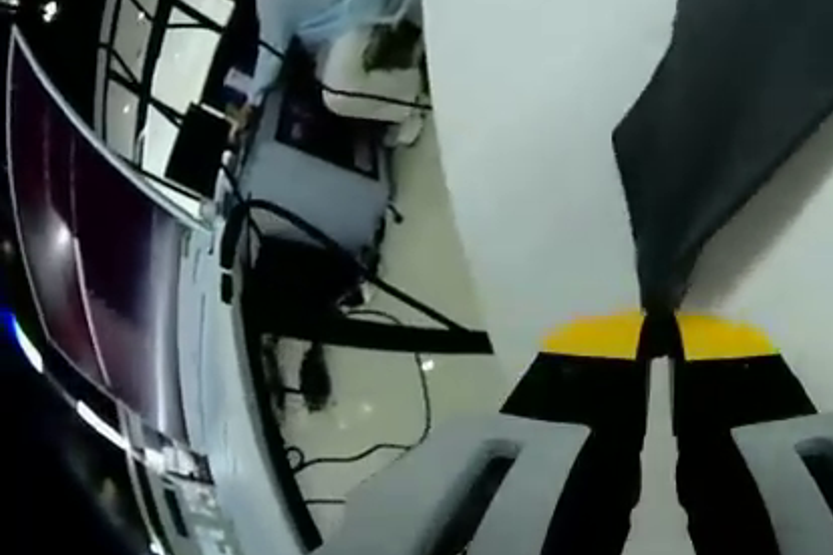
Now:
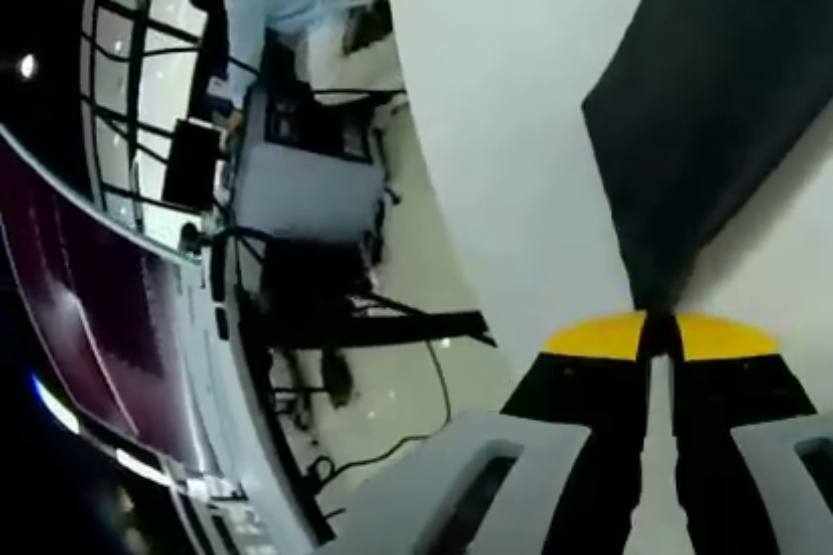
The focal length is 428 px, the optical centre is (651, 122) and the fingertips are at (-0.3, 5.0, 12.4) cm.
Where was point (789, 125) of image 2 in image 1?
[783, 145]
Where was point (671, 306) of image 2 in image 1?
[672, 307]
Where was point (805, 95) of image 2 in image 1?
[800, 122]
